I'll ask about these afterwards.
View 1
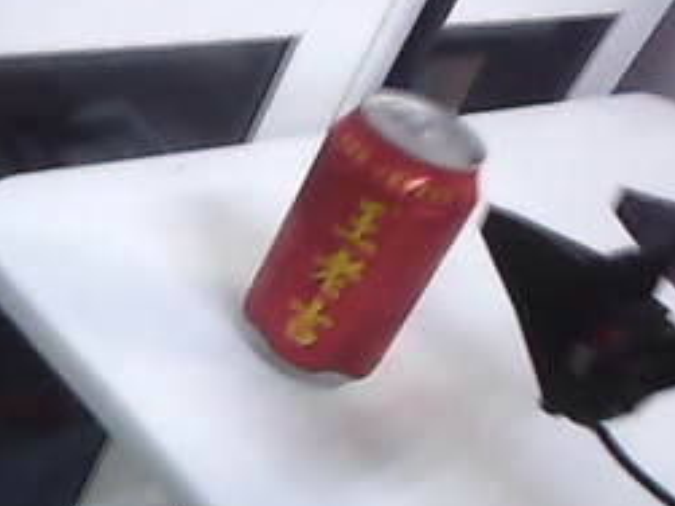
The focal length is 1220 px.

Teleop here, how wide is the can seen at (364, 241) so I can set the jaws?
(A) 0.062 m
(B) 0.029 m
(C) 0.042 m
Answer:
(A) 0.062 m
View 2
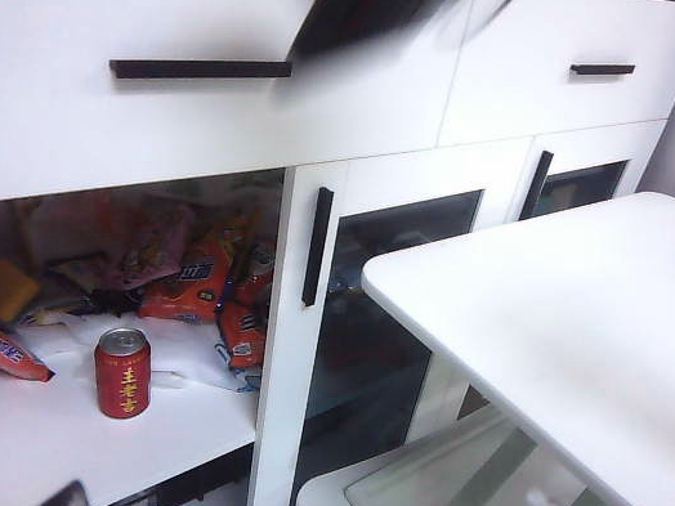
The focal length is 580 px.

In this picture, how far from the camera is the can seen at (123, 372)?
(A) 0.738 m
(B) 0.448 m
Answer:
(A) 0.738 m
